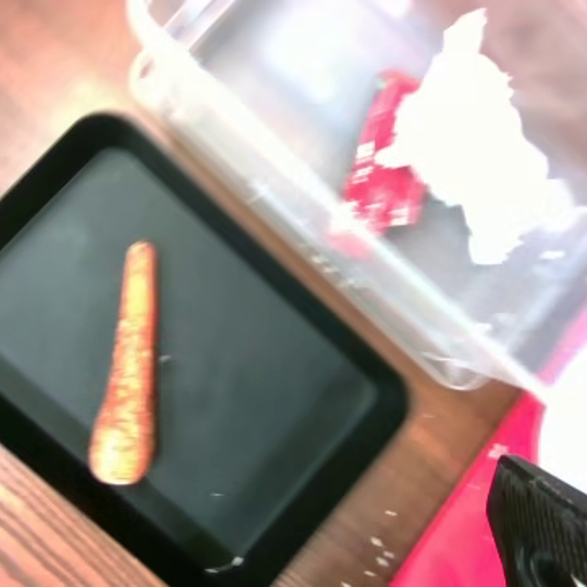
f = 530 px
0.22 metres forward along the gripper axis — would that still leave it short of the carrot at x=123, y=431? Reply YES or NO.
NO
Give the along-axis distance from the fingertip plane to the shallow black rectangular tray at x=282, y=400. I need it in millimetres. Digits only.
217
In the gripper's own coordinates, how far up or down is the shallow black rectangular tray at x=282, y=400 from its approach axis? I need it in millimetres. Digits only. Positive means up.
-147
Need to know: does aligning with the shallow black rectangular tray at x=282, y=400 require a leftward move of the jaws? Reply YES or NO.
NO
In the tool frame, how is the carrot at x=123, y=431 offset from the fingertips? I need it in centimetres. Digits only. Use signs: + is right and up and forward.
-6.9, -13.3, 16.9
